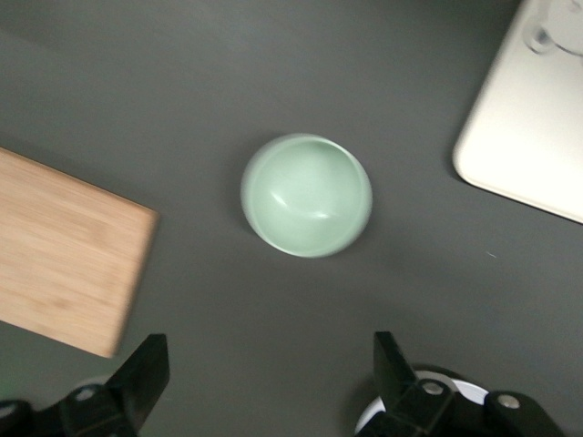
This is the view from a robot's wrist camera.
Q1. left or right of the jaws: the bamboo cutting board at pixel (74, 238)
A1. left

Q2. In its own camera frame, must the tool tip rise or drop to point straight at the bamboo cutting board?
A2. up

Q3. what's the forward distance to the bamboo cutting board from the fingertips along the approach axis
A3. 296 millimetres

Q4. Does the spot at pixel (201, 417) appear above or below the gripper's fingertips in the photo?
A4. below

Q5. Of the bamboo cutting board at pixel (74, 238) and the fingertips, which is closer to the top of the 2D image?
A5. the bamboo cutting board at pixel (74, 238)

